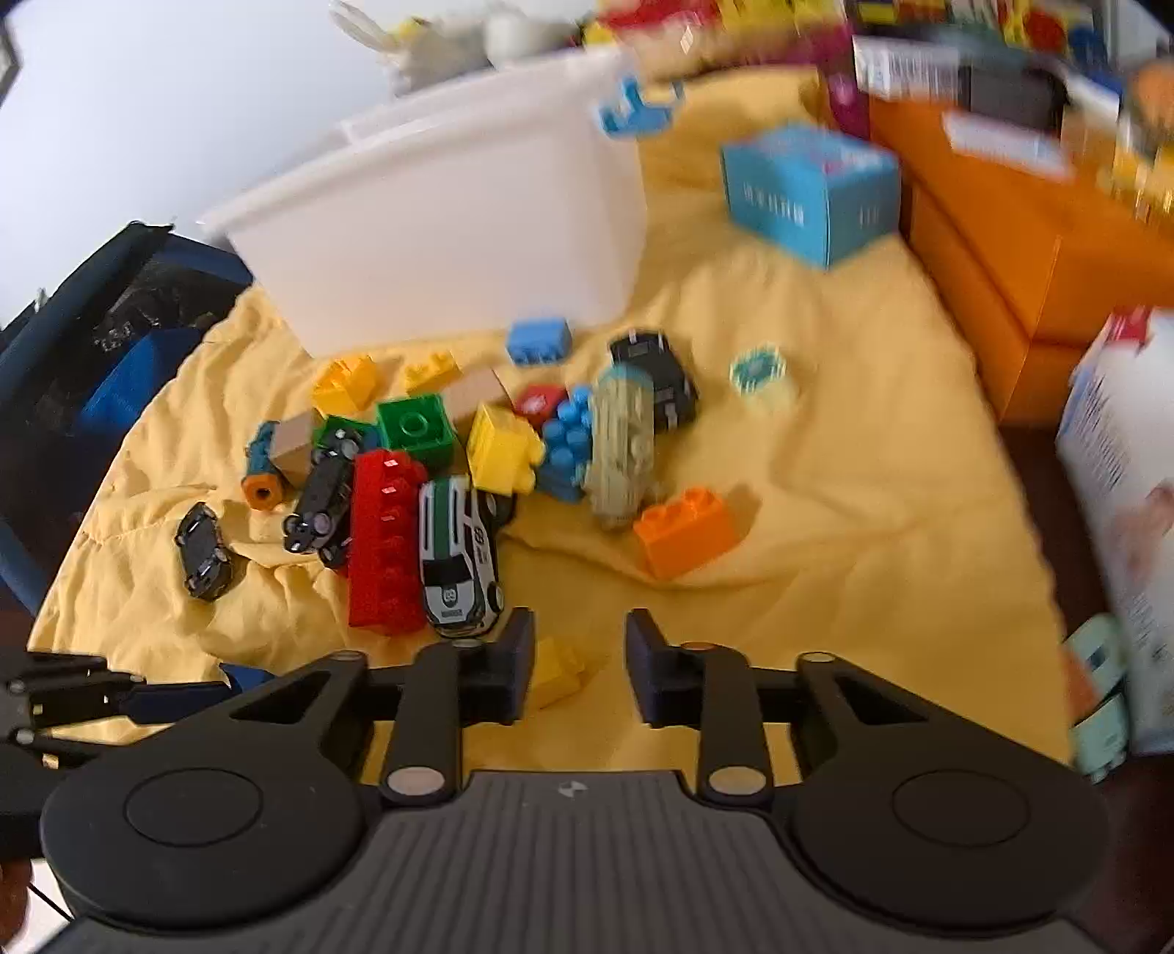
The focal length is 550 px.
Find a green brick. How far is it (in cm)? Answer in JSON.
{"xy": [413, 425], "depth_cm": 24.5}
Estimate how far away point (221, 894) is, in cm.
3.2
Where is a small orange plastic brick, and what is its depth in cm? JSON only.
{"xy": [687, 531], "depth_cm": 18.5}
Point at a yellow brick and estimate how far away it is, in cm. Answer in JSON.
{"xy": [503, 448], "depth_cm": 20.3}
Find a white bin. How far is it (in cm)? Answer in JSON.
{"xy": [475, 203], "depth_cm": 24.1}
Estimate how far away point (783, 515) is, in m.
0.193
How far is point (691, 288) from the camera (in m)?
0.300
